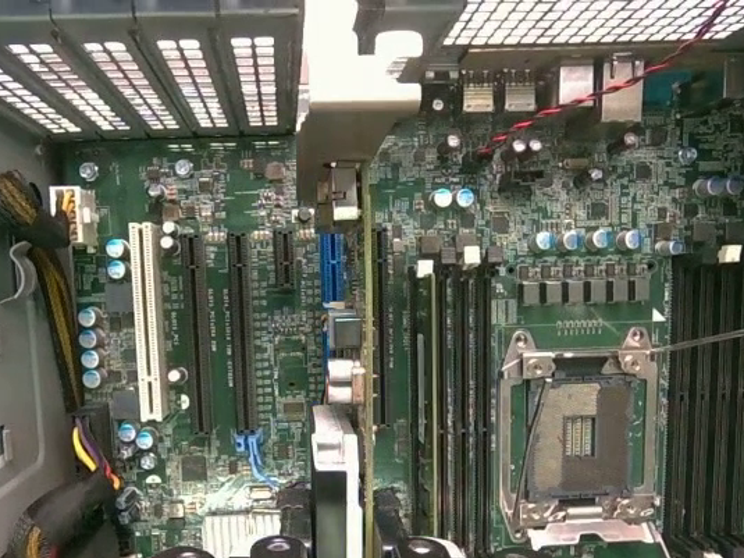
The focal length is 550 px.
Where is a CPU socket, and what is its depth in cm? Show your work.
Pixel: (577, 409)
Edges: (577, 349), (577, 541)
Span in pixels = 541 - 349 = 192 px
True span ≈ 8.9 cm
Distance = focal length · true span / span in pixels = 550 · 8.9 / 192 = 25.5 cm
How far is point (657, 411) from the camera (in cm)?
26.0
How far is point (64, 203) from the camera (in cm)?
21.3
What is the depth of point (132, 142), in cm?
24.0
